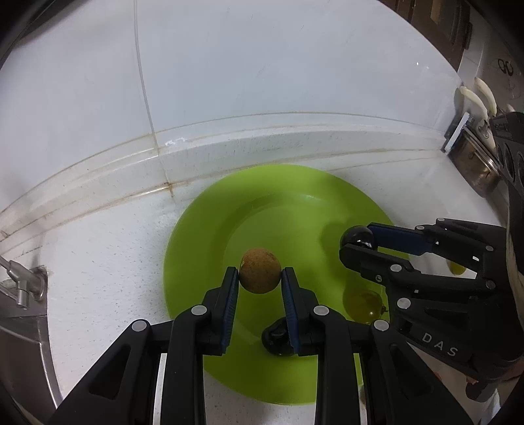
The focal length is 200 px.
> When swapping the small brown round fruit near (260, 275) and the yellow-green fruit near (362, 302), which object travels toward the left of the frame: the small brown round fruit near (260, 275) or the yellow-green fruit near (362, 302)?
the yellow-green fruit
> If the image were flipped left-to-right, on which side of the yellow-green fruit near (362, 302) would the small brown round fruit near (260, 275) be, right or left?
right
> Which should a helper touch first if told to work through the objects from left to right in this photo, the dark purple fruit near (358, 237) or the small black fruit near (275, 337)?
the small black fruit
